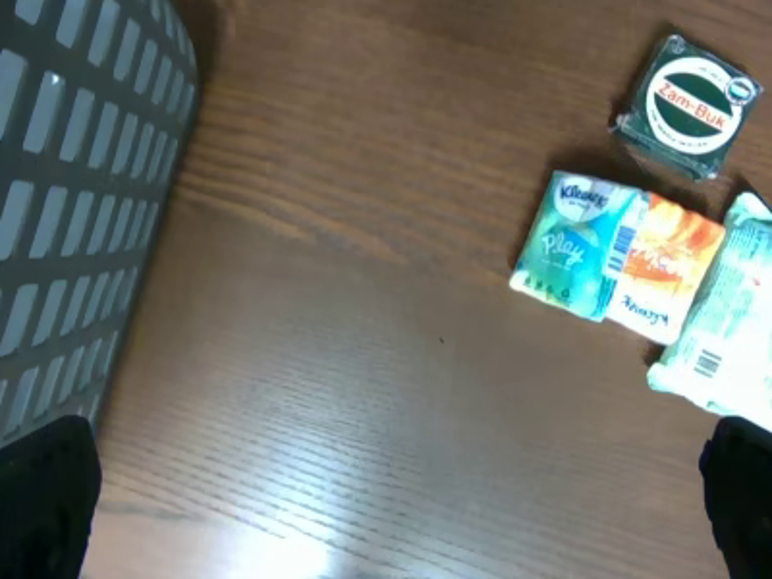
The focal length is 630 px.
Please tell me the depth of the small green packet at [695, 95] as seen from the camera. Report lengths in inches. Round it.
14 inches
